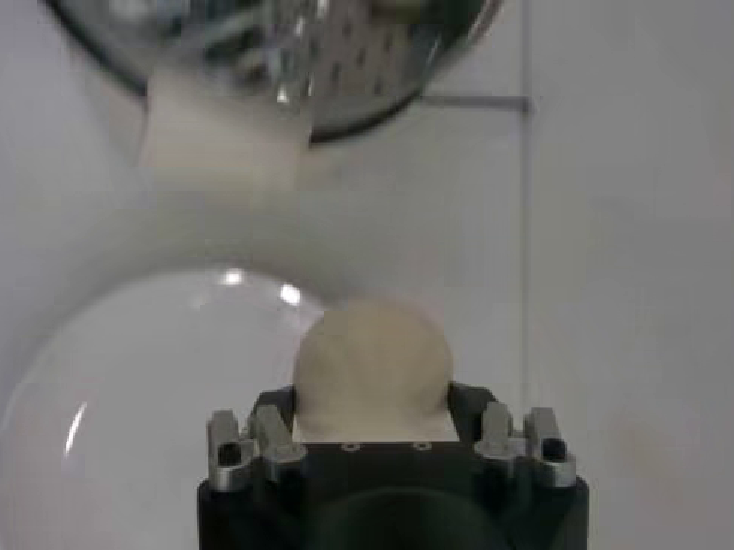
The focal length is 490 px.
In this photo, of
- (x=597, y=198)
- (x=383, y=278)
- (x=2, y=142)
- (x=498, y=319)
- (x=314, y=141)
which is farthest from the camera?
(x=597, y=198)

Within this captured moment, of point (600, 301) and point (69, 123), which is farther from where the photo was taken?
point (600, 301)

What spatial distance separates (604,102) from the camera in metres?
0.61

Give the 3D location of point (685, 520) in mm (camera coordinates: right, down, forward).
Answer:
(394, 305, 610)

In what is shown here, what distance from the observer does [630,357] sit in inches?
23.44

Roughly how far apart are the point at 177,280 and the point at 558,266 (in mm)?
412

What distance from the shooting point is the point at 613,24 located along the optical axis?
62.7 centimetres

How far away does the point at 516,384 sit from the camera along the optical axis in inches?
21.40

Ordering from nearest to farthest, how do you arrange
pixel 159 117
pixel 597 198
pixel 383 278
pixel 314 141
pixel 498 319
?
1. pixel 159 117
2. pixel 314 141
3. pixel 383 278
4. pixel 498 319
5. pixel 597 198

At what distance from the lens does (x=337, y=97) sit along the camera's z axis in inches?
13.15

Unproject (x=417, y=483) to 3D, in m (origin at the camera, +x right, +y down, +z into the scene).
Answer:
(0.015, 0.061, 0.143)

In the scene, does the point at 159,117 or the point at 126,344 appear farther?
the point at 126,344

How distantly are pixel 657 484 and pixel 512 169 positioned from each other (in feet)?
1.38

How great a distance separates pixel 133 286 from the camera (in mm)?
382

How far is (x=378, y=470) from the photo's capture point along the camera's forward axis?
0.15 m

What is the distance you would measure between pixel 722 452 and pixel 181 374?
676 mm

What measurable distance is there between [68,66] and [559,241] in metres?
0.52

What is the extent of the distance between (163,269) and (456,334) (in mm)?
296

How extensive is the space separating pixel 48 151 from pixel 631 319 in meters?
0.64

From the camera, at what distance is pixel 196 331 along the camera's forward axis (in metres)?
0.41

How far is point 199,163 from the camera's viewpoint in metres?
0.25

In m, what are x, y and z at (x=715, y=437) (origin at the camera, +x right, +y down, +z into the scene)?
(0.448, 0.209, 0.638)

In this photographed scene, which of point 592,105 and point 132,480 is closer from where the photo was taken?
point 132,480
